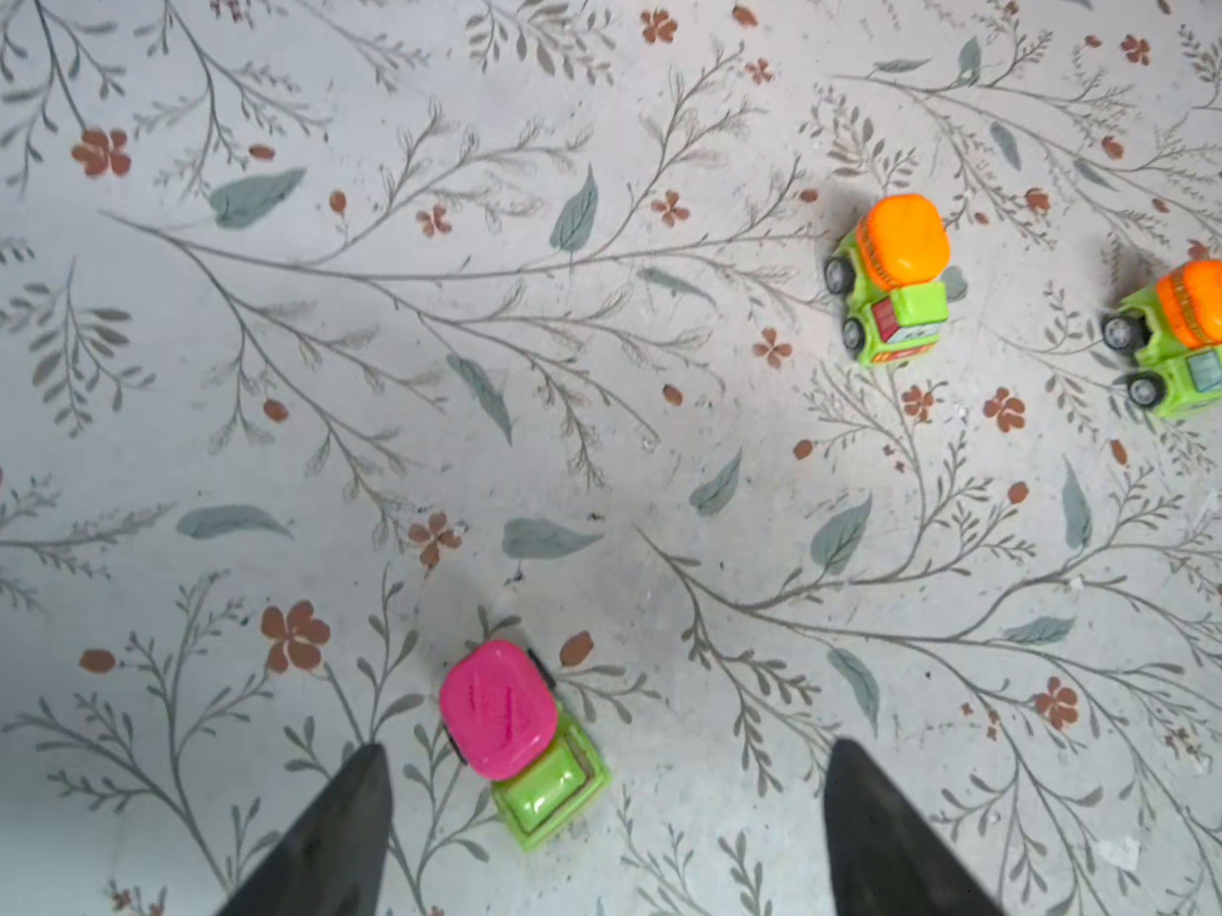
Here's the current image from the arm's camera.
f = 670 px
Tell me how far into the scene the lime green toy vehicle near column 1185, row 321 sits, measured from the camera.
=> 24.4 cm
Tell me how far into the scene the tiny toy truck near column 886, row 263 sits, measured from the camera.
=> 22.6 cm
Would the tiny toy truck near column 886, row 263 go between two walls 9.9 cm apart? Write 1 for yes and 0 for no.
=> 1
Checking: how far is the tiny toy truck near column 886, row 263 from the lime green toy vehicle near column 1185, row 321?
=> 11.9 cm
